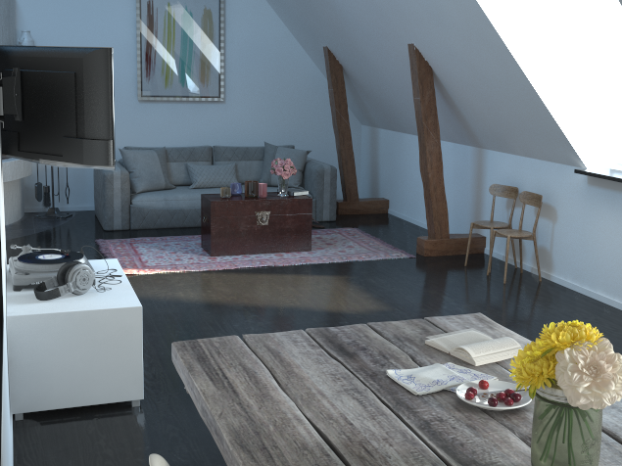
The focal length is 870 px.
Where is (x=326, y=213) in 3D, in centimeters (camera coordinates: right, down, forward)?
(17, -21, 933)

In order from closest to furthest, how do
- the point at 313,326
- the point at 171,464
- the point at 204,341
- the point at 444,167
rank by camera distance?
the point at 204,341, the point at 171,464, the point at 313,326, the point at 444,167

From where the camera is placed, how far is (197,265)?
724 cm

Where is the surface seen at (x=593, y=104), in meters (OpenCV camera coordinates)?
(2.09, -0.95, 6.31)

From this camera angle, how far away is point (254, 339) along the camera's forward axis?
2854 mm

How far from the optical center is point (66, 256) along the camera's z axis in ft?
15.4

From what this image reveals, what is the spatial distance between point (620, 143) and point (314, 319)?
2640 millimetres

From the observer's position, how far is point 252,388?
2.43m

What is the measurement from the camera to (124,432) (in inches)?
158

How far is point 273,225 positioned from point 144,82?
2.97m

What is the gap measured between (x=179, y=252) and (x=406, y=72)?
2.65 meters

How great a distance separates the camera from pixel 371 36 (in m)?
8.06

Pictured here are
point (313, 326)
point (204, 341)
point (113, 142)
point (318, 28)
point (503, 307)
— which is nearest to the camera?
point (204, 341)

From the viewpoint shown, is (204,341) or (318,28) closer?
(204,341)

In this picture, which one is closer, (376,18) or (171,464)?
(171,464)

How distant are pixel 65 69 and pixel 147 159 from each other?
14.5 feet

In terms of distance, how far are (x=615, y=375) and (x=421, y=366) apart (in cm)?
97

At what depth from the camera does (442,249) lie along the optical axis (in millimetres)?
7764

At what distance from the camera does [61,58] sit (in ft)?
15.1

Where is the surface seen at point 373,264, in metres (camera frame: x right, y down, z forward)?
(0.54, 0.27, 7.39)

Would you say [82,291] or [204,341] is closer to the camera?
[204,341]

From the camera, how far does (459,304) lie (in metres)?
6.18

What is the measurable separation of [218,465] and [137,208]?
531 centimetres
